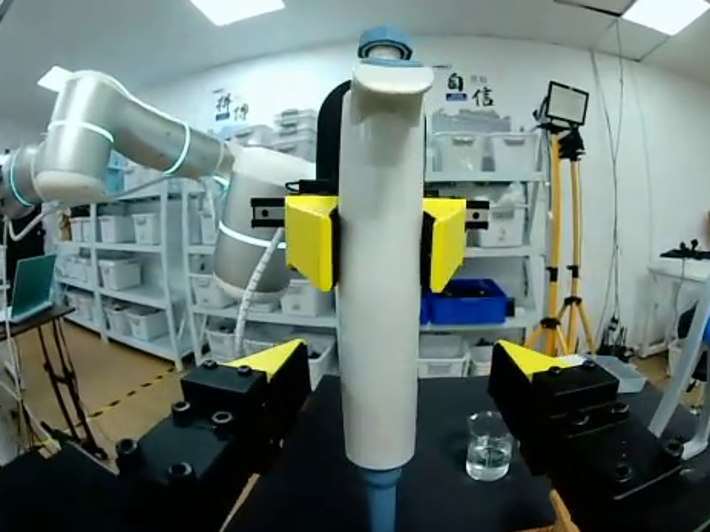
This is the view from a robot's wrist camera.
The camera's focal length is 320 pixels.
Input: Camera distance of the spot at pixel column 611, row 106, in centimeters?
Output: 179.4 cm
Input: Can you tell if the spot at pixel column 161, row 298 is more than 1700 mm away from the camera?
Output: yep
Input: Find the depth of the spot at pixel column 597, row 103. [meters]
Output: 1.823 m
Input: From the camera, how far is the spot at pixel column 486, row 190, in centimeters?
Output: 193.2 cm
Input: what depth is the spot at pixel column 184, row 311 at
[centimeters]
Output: 236.6 cm
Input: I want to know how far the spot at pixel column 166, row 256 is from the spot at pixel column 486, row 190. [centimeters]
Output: 230.9 cm
